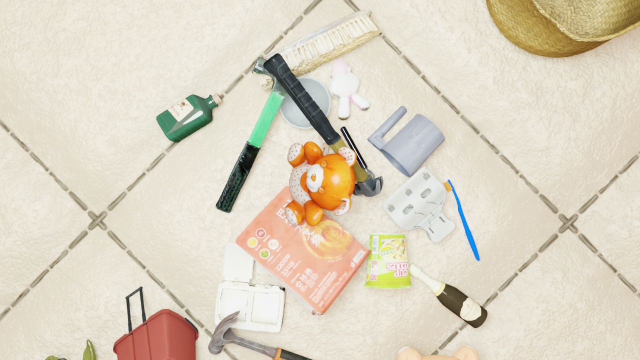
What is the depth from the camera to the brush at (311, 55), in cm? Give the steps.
Edges: (258, 79), (373, 21)
True span parallel to the image plane ≈ 26.1 cm
Span in pixels = √((373 − 258)² + (79 − 21)²) = 129 px
Focal length ≈ 460 px
Depth = focal length × true span / span in pixels = 460 × 26.1 / 129 = 93.1 cm
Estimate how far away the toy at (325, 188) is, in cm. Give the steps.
Edges: (311, 141), (311, 225)
True span parallel to the image plane ≈ 15.8 cm
Span in pixels = 225 − 141 = 84 px
Depth = focal length × true span / span in pixels = 460 × 15.8 / 84 = 86.5 cm
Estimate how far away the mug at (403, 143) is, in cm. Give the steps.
Edges: (428, 118), (387, 159)
True span parallel to the image plane ≈ 11.8 cm
Span in pixels = √((428 − 387)² + (159 − 118)²) = 58 px
Depth = focal length × true span / span in pixels = 460 × 11.8 / 58 = 93.6 cm
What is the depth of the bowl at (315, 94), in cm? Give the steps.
Edges: (323, 84), (292, 125)
True span parallel to the image plane ≈ 10.7 cm
Span in pixels = √((323 − 292)² + (125 − 84)²) = 51 px
Depth = focal length × true span / span in pixels = 460 × 10.7 / 51 = 96.5 cm
